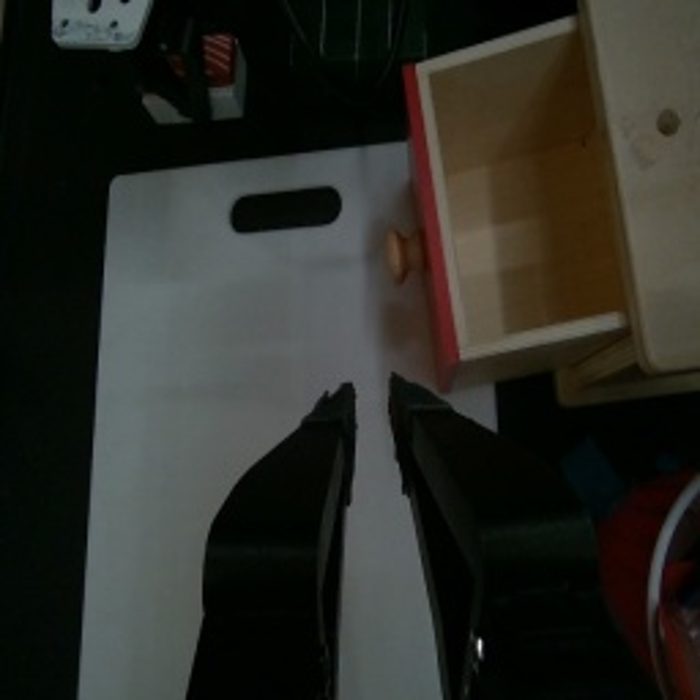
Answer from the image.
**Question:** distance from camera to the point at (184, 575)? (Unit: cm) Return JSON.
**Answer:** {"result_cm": 27.4}

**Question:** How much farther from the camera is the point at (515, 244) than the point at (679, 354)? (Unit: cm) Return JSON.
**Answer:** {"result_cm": 11.2}

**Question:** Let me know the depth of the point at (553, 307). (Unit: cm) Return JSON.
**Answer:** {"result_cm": 26.5}

